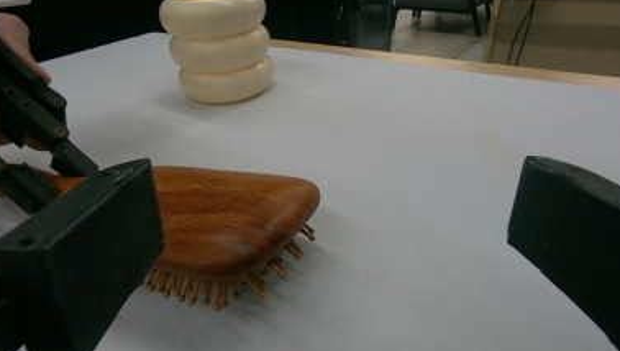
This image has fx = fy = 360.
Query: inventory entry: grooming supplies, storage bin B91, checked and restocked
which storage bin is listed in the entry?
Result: the entry lists storage bin B91.
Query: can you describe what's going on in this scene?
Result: a wooden object with bristles lies on a white tabletop, with a dark gripper jaw on either side of the view. a shiny cream-coloured object made of stacked rounded rings stands further back, and part of a hand and another dark mechanism show at the left. beyond the table there's a floor and some furniture.
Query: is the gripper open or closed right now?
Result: it's open
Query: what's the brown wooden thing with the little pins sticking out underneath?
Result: it's a wooden hairbrush.
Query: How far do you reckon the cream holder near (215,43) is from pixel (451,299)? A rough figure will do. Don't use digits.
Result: twenty-nine centimetres
